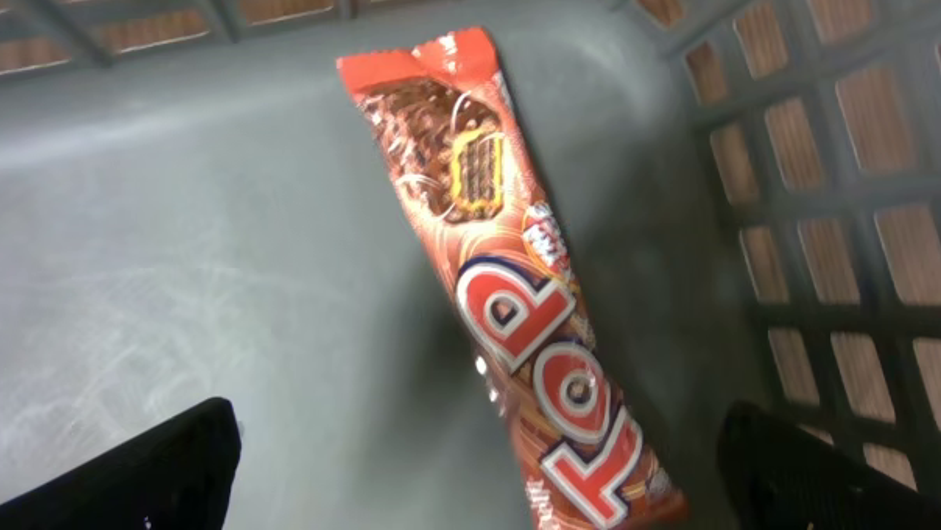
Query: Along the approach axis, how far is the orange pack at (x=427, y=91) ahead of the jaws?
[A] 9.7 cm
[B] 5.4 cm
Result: [A] 9.7 cm
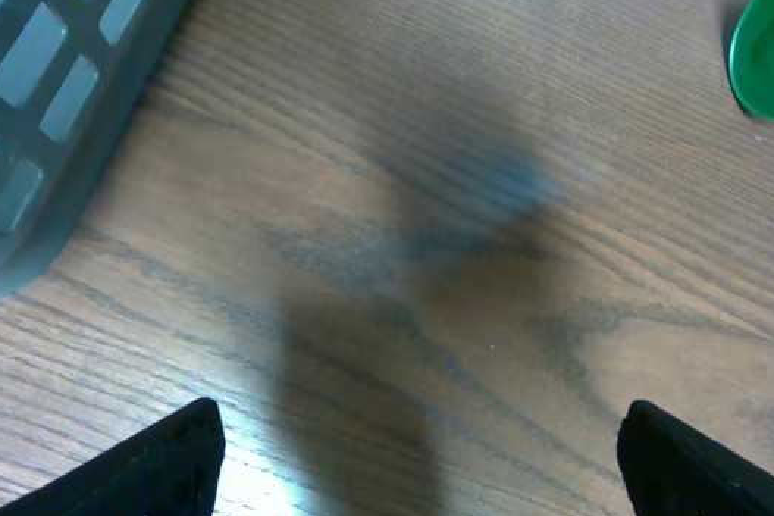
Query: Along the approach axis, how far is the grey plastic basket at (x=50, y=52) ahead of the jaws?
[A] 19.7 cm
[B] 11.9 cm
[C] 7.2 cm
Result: [C] 7.2 cm
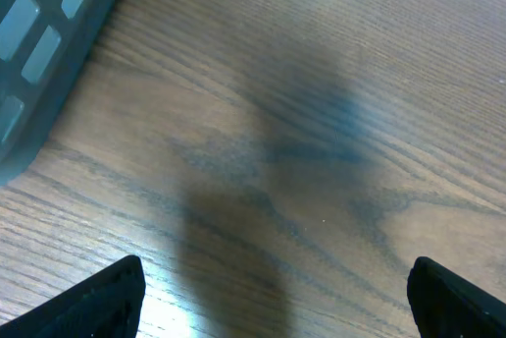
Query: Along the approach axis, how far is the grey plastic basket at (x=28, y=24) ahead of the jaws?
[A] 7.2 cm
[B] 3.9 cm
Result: [A] 7.2 cm
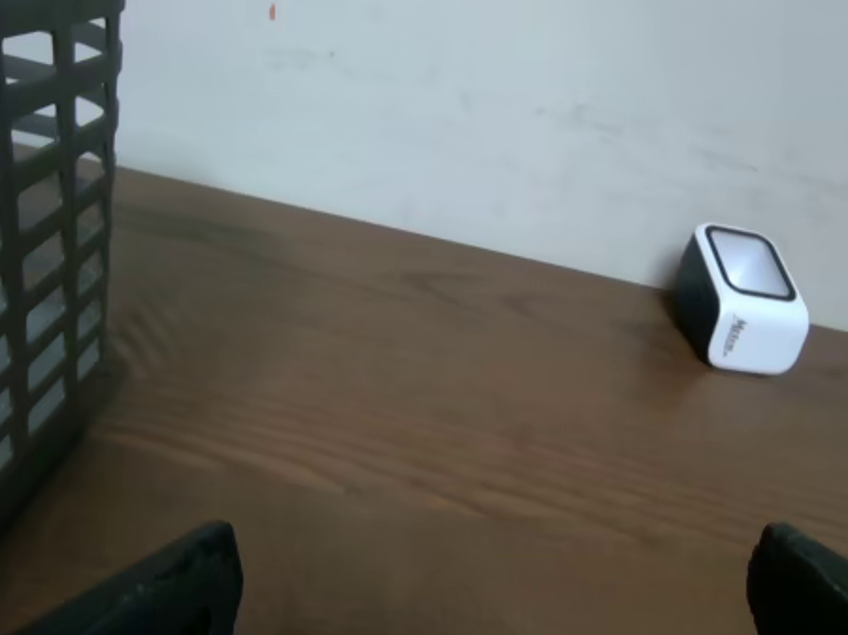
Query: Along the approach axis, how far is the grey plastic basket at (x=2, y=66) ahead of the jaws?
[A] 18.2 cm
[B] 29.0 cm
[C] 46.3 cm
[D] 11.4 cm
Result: [D] 11.4 cm
